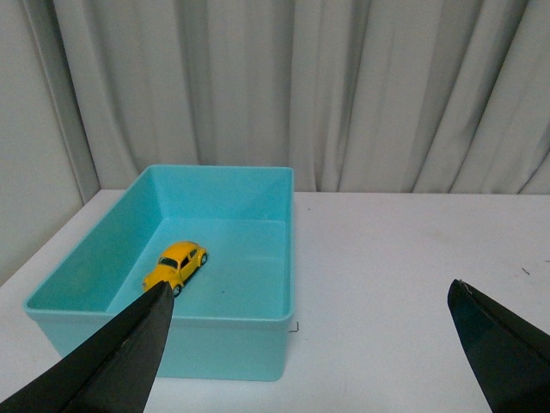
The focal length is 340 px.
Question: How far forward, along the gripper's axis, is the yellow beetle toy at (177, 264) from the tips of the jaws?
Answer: 259 mm

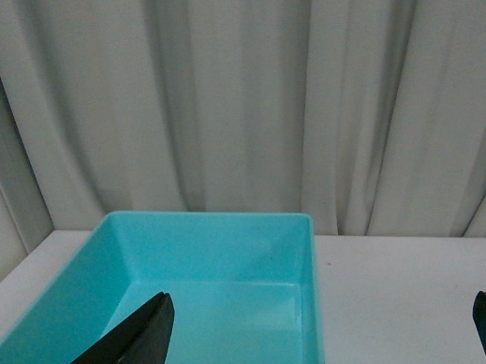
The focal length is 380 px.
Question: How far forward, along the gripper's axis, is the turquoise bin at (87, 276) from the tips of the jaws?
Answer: 232 mm

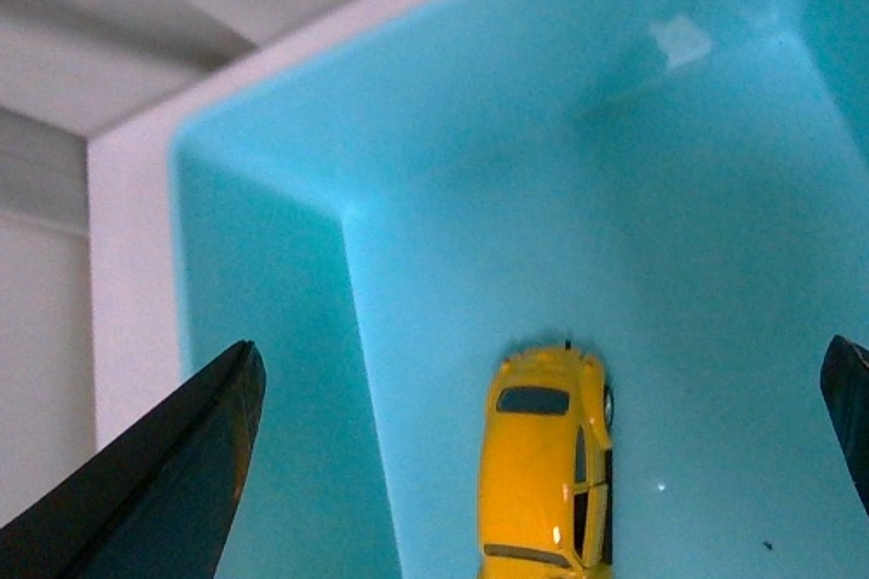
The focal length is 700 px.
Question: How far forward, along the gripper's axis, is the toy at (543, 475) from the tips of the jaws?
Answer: 77 mm

